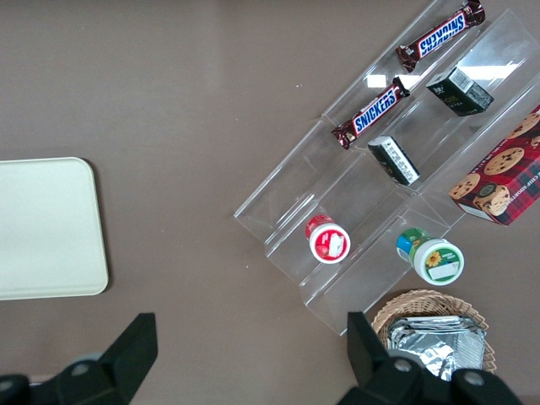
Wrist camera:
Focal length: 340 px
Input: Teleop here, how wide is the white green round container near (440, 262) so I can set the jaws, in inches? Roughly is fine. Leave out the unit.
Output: 2
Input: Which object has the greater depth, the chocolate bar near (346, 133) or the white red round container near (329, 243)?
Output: chocolate bar
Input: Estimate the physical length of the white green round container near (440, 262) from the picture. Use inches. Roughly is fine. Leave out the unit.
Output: 3
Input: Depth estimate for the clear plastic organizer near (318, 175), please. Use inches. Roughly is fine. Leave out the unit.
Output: 23
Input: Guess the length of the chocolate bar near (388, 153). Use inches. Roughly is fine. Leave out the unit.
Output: 3
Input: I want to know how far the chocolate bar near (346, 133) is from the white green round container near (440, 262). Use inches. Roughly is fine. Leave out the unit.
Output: 9
